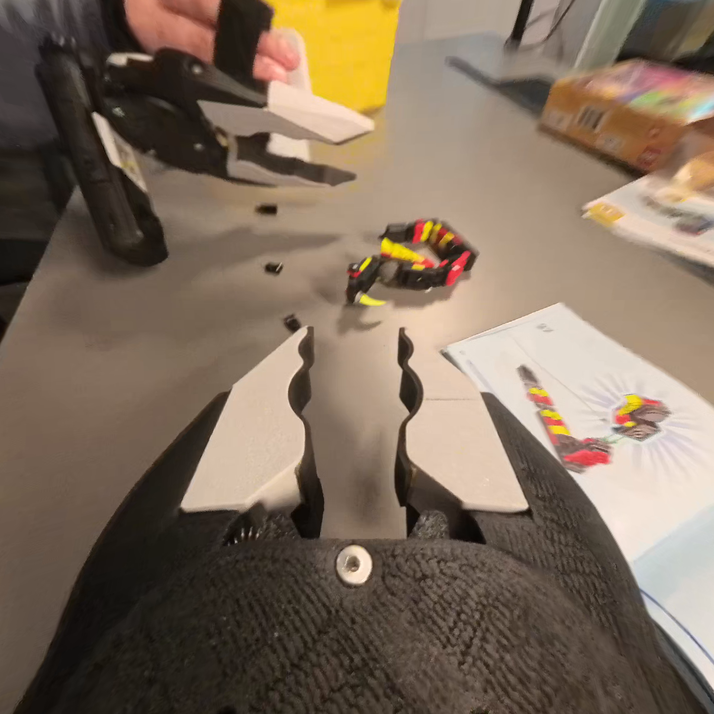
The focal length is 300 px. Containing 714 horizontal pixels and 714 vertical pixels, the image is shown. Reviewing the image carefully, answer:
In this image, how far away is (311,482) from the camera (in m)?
0.15

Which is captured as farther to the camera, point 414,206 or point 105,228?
point 414,206

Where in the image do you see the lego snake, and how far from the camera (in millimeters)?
(411, 260), 222 millimeters

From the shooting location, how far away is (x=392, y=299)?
0.23 metres

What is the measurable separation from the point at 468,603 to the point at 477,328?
190mm

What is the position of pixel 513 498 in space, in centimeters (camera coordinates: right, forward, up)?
(3.4, 6.4, -3.0)

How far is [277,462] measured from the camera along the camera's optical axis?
72mm

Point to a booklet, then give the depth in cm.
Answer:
[618, 386], 17.2 cm

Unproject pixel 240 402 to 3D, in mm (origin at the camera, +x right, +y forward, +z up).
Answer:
(-35, 90, -14)

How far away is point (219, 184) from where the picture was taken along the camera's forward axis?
0.34m

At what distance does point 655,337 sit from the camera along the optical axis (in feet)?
0.67

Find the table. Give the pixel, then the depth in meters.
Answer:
(116, 367), 0.201 meters

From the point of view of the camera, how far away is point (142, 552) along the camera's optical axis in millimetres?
56

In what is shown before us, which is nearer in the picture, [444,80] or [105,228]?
[105,228]

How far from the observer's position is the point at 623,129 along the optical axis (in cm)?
31.7

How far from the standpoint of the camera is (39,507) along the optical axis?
0.15 m

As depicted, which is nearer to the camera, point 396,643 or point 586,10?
point 396,643

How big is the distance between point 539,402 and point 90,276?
0.35 meters

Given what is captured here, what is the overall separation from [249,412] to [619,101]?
47.4 cm

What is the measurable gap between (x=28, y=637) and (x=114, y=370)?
0.439 feet
